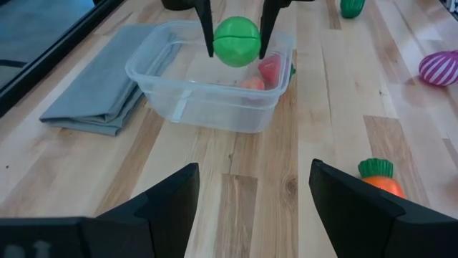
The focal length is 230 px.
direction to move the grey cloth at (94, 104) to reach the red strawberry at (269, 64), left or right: right
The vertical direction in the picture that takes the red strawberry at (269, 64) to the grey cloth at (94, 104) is down.
